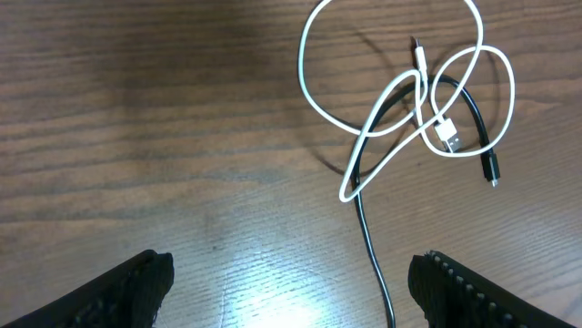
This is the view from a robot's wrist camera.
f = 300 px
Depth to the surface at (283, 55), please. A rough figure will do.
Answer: Around 20 cm
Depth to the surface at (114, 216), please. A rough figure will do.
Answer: Around 18 cm
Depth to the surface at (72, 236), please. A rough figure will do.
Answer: Around 18 cm
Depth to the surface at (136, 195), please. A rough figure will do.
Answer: Around 18 cm
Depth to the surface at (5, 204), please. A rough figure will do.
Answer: Around 17 cm
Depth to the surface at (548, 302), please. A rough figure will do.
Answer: Around 28 cm
